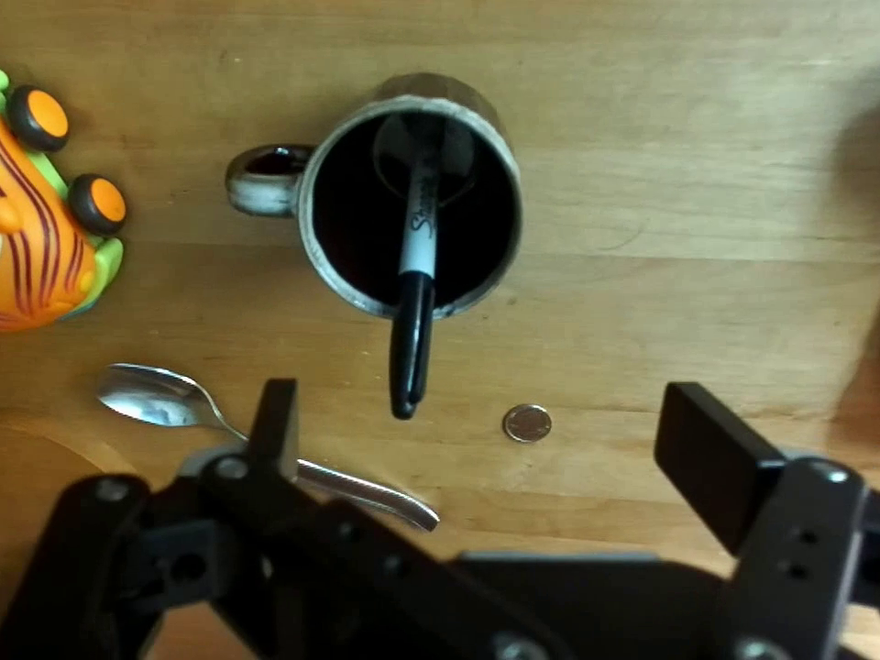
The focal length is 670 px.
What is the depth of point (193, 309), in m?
0.350
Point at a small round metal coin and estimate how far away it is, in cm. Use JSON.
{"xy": [527, 422], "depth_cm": 35.3}
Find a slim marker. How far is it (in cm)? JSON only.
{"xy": [415, 284], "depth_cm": 22.6}
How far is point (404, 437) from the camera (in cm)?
37.0
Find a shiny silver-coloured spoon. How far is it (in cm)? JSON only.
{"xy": [153, 396], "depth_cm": 36.3}
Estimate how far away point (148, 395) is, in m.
0.363
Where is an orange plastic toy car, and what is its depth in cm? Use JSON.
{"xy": [0, 220], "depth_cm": 27.4}
